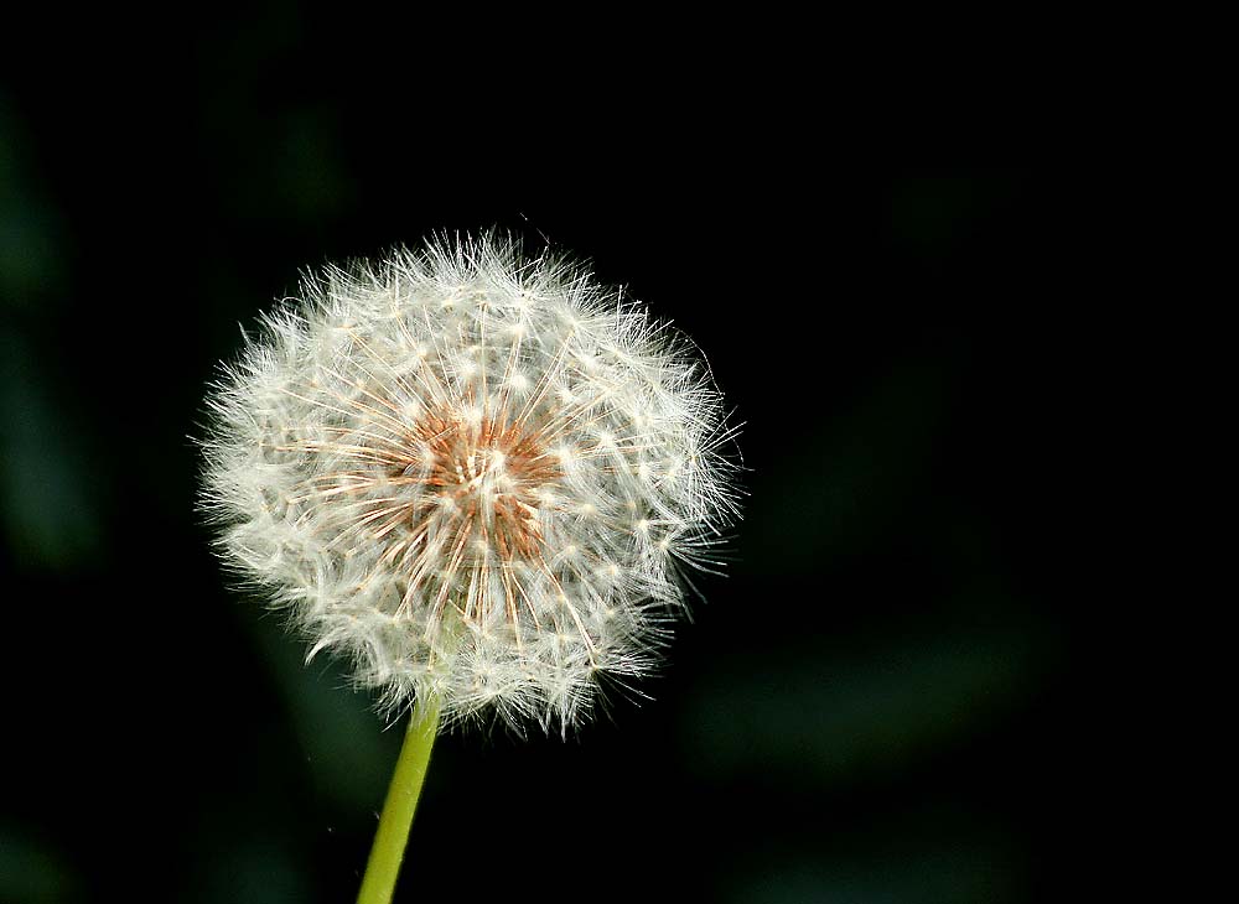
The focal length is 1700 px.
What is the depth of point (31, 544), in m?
0.18
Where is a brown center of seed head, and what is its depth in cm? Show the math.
Position in the image: (481, 486)
Edges: (423, 416), (537, 556)
Apparent size = sqrt((537 - 423)**2 + (556 - 416)**2) = 181 px
True size ~ 1.5 cm
Distance from the camera = focal length * true size / apparent size = 1700 * 1.5 / 181 = 14.1 cm
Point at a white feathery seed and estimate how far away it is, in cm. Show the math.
Position in the image: (470, 477)
Edges: (210, 399), (715, 544)
Apparent size = sqrt((715 - 210)**2 + (544 - 399)**2) = 525 px
True size ~ 4.4 cm
Distance from the camera = focal length * true size / apparent size = 1700 * 4.4 / 525 = 14.2 cm
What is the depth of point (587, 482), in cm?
14.2
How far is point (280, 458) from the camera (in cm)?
14.3
